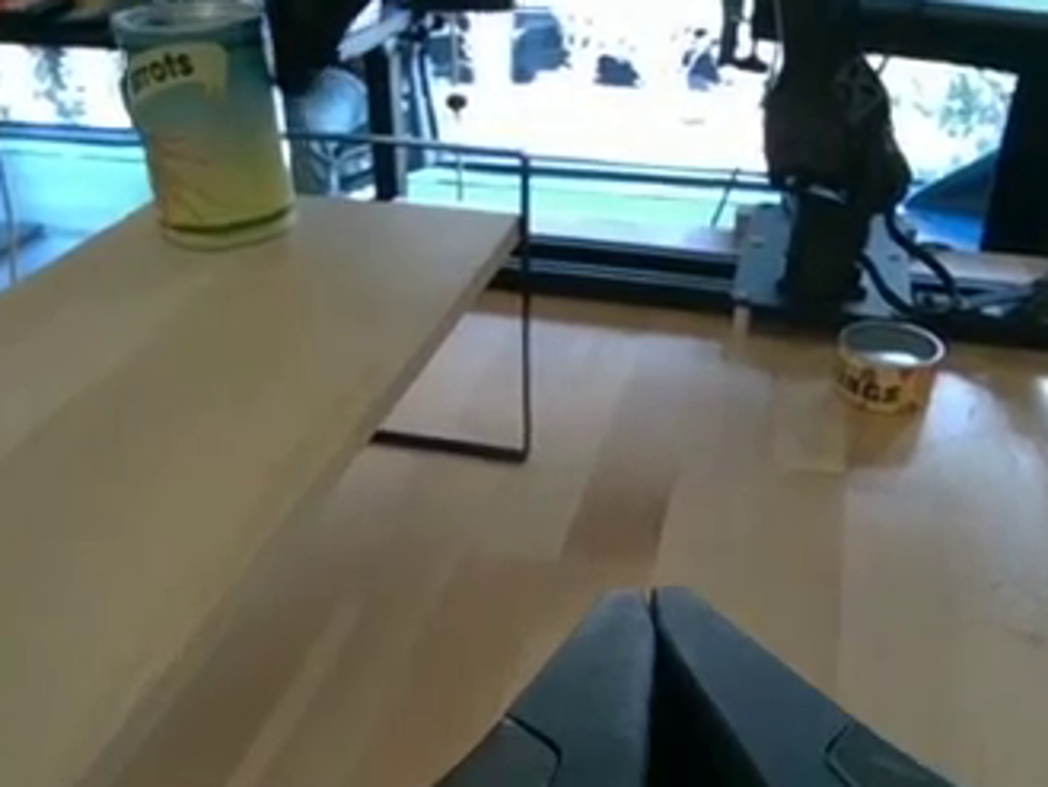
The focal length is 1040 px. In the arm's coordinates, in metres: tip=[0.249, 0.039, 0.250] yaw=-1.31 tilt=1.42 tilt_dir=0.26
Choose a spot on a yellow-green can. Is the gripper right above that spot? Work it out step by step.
Yellow-green can: at (208, 109)
Spot straight below the gripper: below the picture
Offset right in the picture ≈ -0.162 m
Offset up in the picture ≈ 0.392 m
Picture right, in the arm's axes = (cos(yaw), sin(yaw)) = (cos(-1.31), sin(-1.31)) = (0.258, -0.966)
Picture up, in the arm's axes = (-sin(yaw), cos(yaw)) = (0.966, 0.258)
Move = offset right · picture right + offset up · picture up = -0.162 · (0.258, -0.966) + 0.392 · (0.966, 0.258) = (0.337, 0.258) m
Target = tip + move = (0.249, 0.039) + (0.337, 0.258) = (0.586, 0.297) m
Length of the move = √(0.337² + 0.258²) = 0.424 m
Lined up (within 0.02 m)? 0.424 ≥ 0.02, so no
